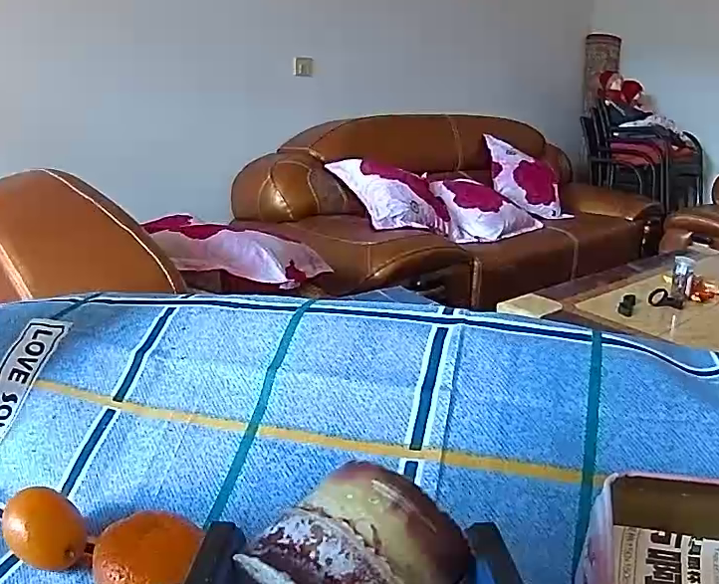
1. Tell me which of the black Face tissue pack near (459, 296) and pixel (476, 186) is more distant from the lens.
not in view
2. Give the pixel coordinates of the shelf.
no shelf in this image
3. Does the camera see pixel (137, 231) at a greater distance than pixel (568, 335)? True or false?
true
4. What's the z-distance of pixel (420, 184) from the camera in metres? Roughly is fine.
2.4
